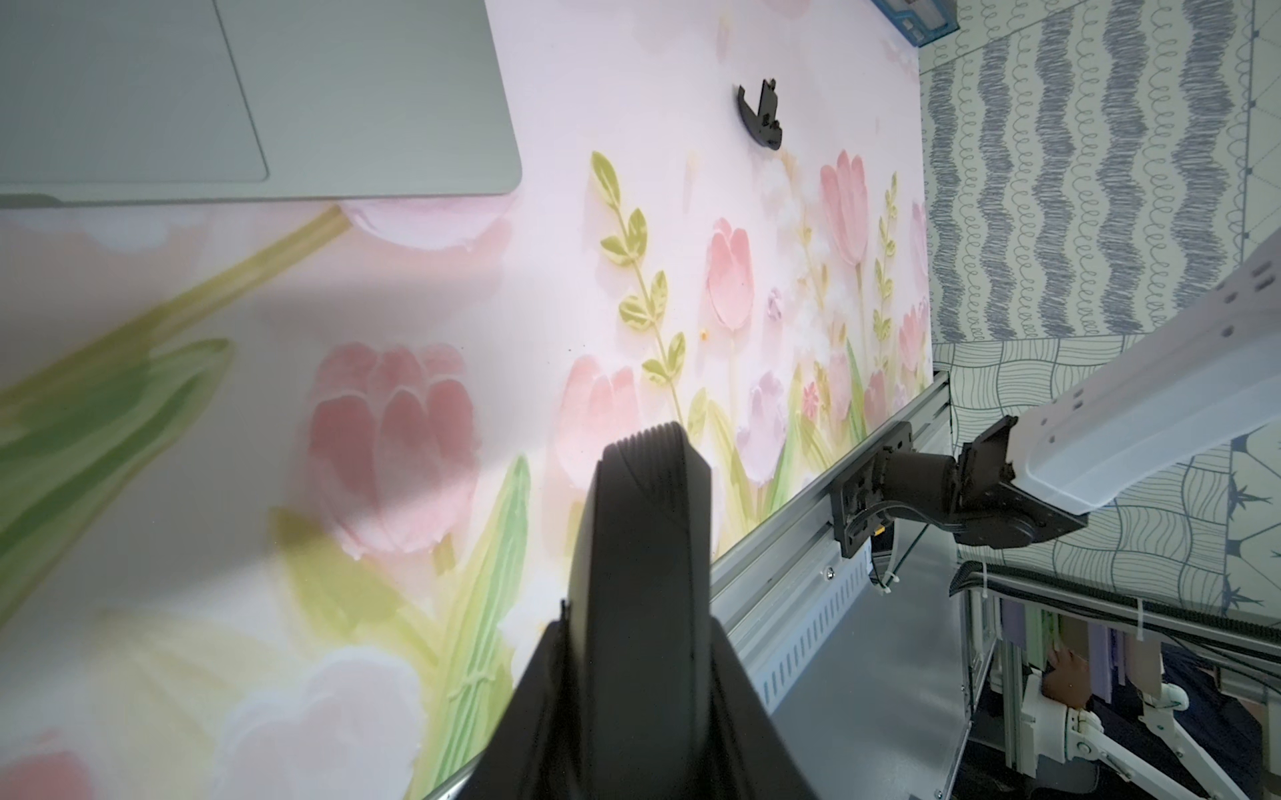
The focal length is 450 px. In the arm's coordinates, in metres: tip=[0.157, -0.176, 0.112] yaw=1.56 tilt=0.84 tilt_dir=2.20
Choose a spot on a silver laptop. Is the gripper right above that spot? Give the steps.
Silver laptop: pixel (162, 101)
Spot straight below the gripper: (449, 528)
Error right in the image ~ -0.076 m
Error up in the image ~ 0.121 m
Image right, in the arm's axes = (cos(yaw), sin(yaw)) = (cos(1.56), sin(1.56)) = (0.011, 1.000)
Image up, in the arm's axes = (-sin(yaw), cos(yaw)) = (-1.000, 0.011)
Move = error right * image right + error up * image up = -0.076 * (0.011, 1.000) + 0.121 * (-1.000, 0.011) = (-0.122, -0.075) m
Target = tip + move = (0.157, -0.176) + (-0.122, -0.075) = (0.035, -0.251) m
Length of the move = sqrt((-0.122)**2 + (-0.075)**2) = 0.143 m
Lined up (within 0.02 m)? 0.143 >= 0.02, so no
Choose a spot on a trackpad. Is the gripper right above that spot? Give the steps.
Trackpad: pixel (122, 101)
Spot straight below the gripper: (449, 528)
Error right in the image ~ -0.083 m
Error up in the image ~ 0.118 m
Image right, in the arm's axes = (cos(yaw), sin(yaw)) = (cos(1.56), sin(1.56)) = (0.011, 1.000)
Image up, in the arm's axes = (-sin(yaw), cos(yaw)) = (-1.000, 0.011)
Move = error right * image right + error up * image up = -0.083 * (0.011, 1.000) + 0.118 * (-1.000, 0.011) = (-0.119, -0.082) m
Target = tip + move = (0.157, -0.176) + (-0.119, -0.082) = (0.038, -0.258) m
Length of the move = sqrt((-0.119)**2 + (-0.082)**2) = 0.145 m
Lined up (within 0.02 m)? 0.145 >= 0.02, so no
